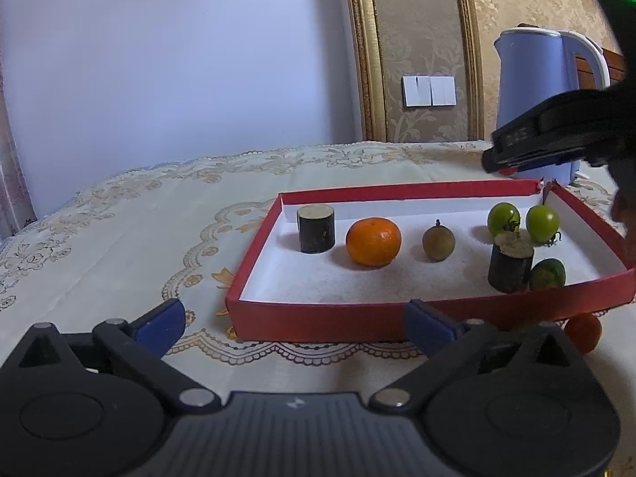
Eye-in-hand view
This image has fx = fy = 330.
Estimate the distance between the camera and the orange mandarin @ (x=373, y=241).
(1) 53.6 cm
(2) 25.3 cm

(2) 25.3 cm

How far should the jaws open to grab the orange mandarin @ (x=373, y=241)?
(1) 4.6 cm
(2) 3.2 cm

(1) 4.6 cm

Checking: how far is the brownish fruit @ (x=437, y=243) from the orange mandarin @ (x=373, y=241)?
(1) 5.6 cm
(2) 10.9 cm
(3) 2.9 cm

(1) 5.6 cm

